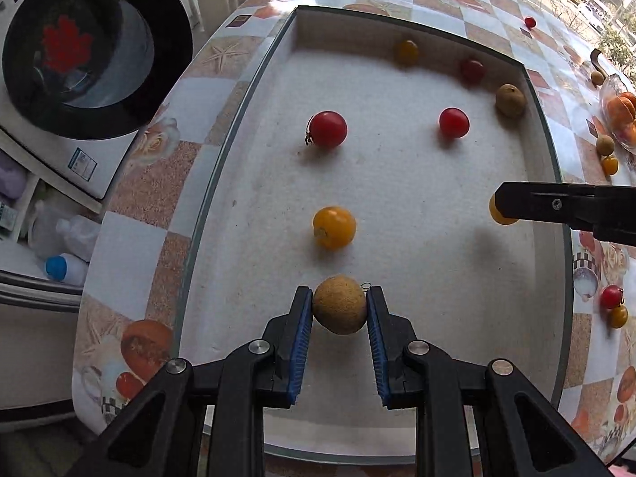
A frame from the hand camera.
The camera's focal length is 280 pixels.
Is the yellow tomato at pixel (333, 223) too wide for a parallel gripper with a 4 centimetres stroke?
no

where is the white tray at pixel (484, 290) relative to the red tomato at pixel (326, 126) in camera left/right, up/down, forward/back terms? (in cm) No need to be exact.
right: 10 centimetres; down: 10 centimetres; back: 0 centimetres

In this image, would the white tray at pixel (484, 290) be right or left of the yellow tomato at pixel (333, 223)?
right

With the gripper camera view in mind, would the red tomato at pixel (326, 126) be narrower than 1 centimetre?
no

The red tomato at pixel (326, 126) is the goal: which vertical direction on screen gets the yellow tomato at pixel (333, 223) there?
up

